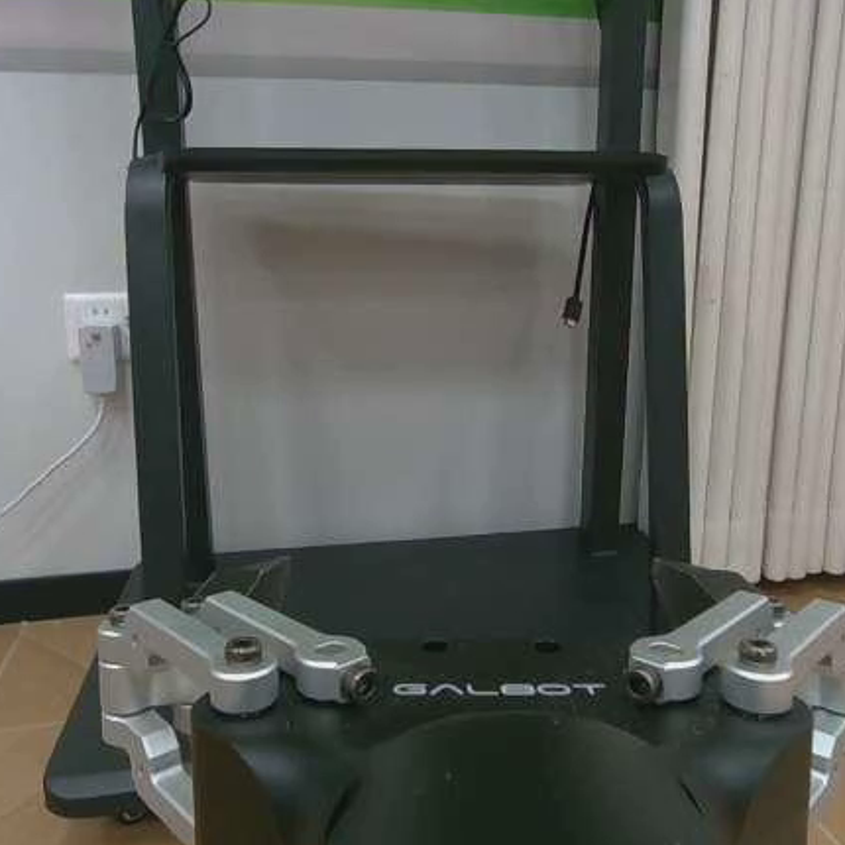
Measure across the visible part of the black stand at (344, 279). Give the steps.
Real size ~ 54.9 cm
Opposite edges: (128, 279), (682, 279)
Apparent size = 682 - 128 = 554 px
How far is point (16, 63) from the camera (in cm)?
86.3
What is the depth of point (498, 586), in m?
0.933
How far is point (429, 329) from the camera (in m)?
1.040
